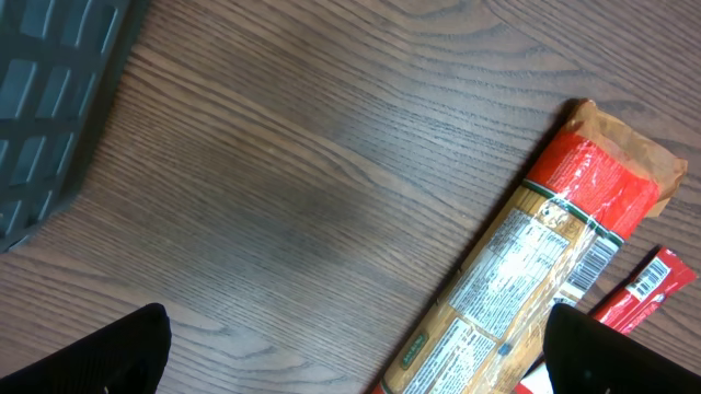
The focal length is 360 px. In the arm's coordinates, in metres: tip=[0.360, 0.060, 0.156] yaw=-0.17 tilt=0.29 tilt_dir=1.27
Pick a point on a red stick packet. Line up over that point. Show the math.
Red stick packet: pixel (665, 275)
Going straight down, the gripper lands at: (342, 207)
Offset right in the picture ~ 0.251 m
Offset up in the picture ~ -0.053 m
Picture right, in the arm's axes = (cos(yaw), sin(yaw)) = (cos(-0.17), sin(-0.17)) = (0.986, -0.169)
Picture up, in the arm's axes = (-sin(yaw), cos(yaw)) = (0.169, 0.986)
Move = offset right * picture right + offset up * picture up = 0.251 * (0.986, -0.169) + (-0.053) * (0.169, 0.986) = (0.239, -0.095) m
Target = tip + move = (0.360, 0.060) + (0.239, -0.095) = (0.599, -0.035) m
Length of the move = sqrt(0.239**2 + (-0.095)**2) = 0.257 m
Lined up to begin with (within 0.02 m)? 0.257 >= 0.02, so no
